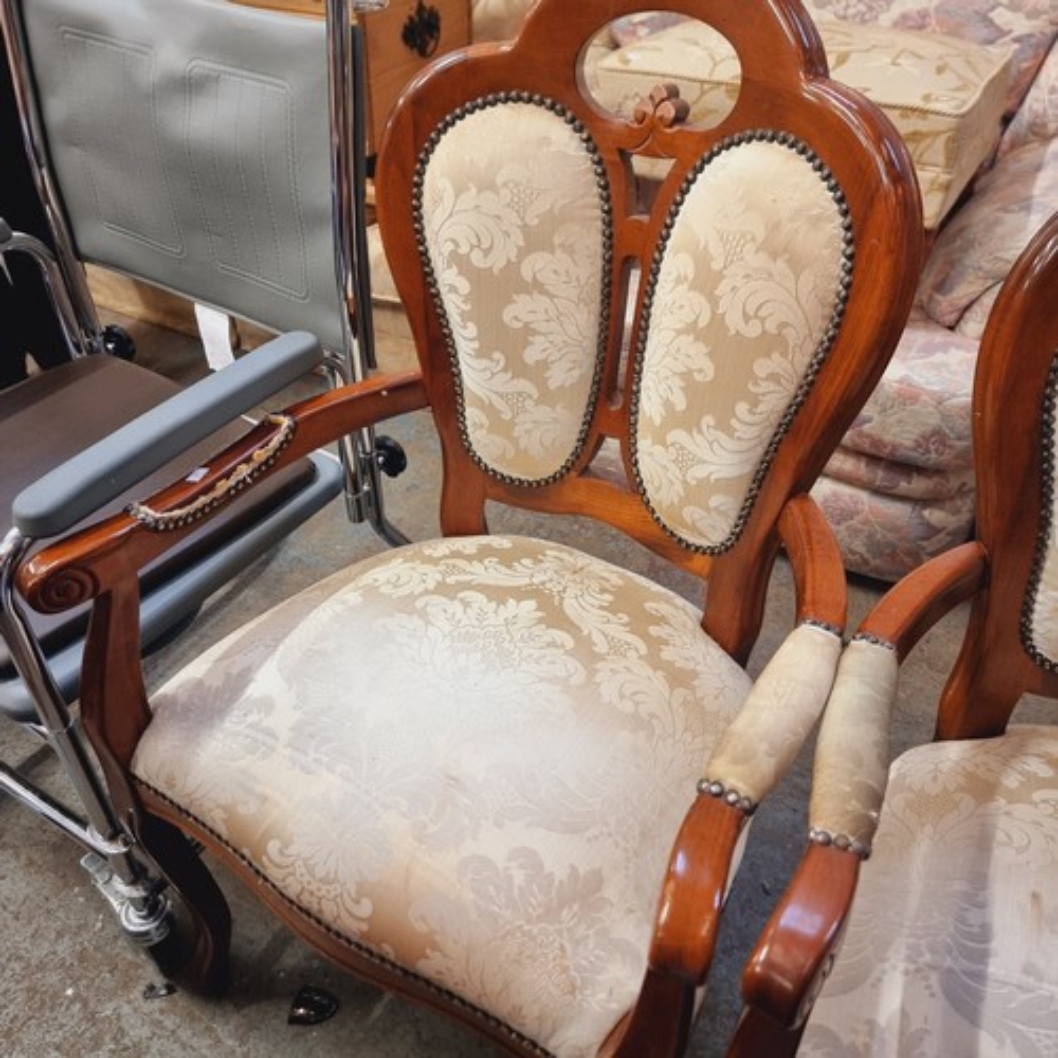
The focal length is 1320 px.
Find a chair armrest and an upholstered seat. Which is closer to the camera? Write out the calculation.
Chair armrest: pixel (845, 798), depth ≈ 86.2 cm
Upholstered seat: pixel (470, 764), depth ≈ 104.4 cm
Comparison: 86.2 < 104.4
Answer: chair armrest
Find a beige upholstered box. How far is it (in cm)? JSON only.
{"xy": [864, 60], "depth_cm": 170.3}
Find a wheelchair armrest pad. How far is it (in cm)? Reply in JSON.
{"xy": [159, 436], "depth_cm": 105.3}
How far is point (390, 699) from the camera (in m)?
1.097
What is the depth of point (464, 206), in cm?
115.0
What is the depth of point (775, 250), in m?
1.024
